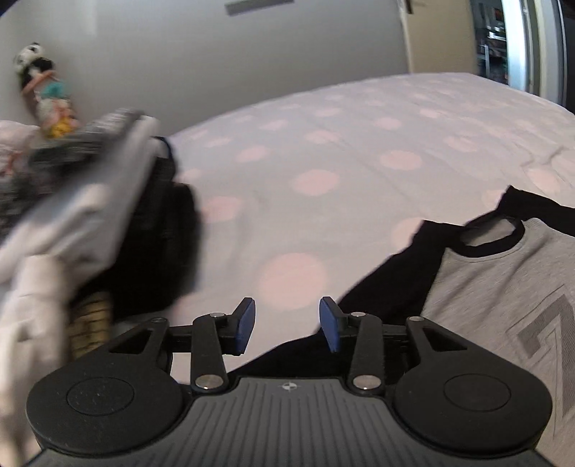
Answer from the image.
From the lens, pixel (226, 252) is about 32.4 cm away.
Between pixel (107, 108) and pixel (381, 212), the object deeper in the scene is pixel (107, 108).
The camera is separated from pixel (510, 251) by 21.7 cm.
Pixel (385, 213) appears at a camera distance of 31.4 cm.
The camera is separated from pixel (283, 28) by 132.7 cm.
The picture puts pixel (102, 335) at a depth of 18.5 cm.
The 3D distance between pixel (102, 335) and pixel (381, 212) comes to 33.3 cm.
